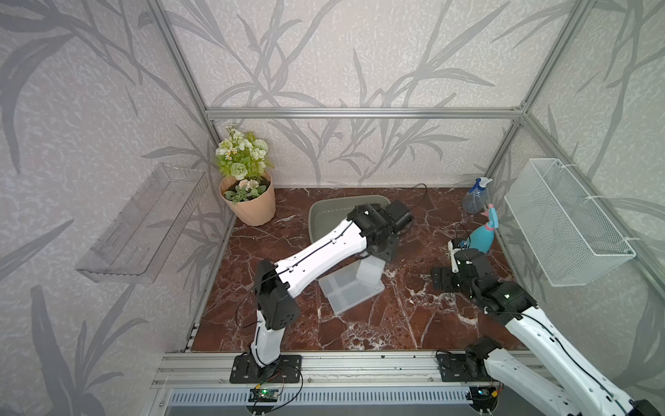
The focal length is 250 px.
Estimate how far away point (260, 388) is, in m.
0.72
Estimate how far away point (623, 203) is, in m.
0.64
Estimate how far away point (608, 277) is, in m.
0.67
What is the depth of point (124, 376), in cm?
64.5
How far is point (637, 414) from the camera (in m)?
0.38
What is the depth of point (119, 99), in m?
0.63
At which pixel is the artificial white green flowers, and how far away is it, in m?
(241, 159), 0.924 m
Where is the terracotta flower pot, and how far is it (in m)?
(255, 211), 0.979 m
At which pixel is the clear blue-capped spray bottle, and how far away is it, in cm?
(473, 202), 116.4 cm
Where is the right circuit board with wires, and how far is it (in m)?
(484, 398), 0.724 m
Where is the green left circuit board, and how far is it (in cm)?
(255, 395), 72.2 cm
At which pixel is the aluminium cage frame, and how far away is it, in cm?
(170, 369), 76.3 cm
